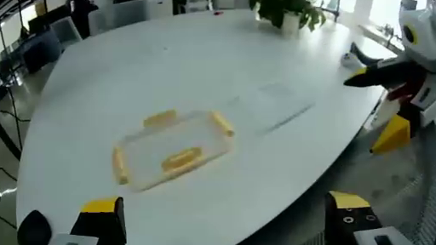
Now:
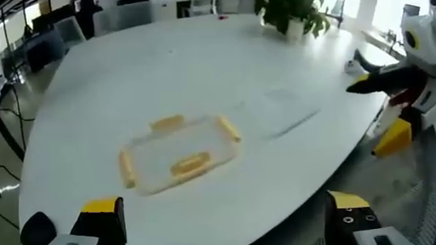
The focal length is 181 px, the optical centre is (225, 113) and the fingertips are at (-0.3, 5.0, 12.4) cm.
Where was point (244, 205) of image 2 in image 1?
[238, 200]
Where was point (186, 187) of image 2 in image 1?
[178, 182]
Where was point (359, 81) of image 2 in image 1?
[357, 74]
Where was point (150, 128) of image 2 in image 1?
[142, 125]
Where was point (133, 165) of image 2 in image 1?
[125, 161]
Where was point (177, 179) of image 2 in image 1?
[168, 174]
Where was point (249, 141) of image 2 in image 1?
[243, 136]
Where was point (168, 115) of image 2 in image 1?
[160, 110]
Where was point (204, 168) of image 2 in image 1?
[196, 162]
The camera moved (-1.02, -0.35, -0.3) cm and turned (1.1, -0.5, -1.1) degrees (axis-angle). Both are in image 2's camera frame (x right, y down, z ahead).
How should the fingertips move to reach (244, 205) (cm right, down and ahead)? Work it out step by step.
In image 1: (238, 200)
Lens distortion: too large to triangulate
Depth by eye: about 22.3 cm
Right of the camera: about 2.6 cm
Down from the camera: about 12.5 cm
From the fingertips = (right, down, depth) - fingertips = (2.6, 12.5, 22.3) - (-0.3, 5.0, 12.4) = (2.9, 7.5, 9.9) cm
If I closed now, would that point be between the fingertips? no
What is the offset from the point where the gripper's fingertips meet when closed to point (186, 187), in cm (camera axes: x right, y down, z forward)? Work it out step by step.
In image 1: (178, 182)
Lens distortion: small
Without the rotation = (178, 182) rotated by (-1.1, 0.5, 1.1) degrees = (178, 185)
Disparity in x = 178 - 186 = -8 px, too small to triangulate
Depth by eye: about 23.9 cm
Right of the camera: about -5.5 cm
Down from the camera: about 10.6 cm
From the fingertips = (right, down, depth) - fingertips = (-5.5, 10.6, 23.9) - (-0.3, 5.0, 12.4) = (-5.2, 5.6, 11.5) cm
If I closed now, would that point be between the fingertips? no
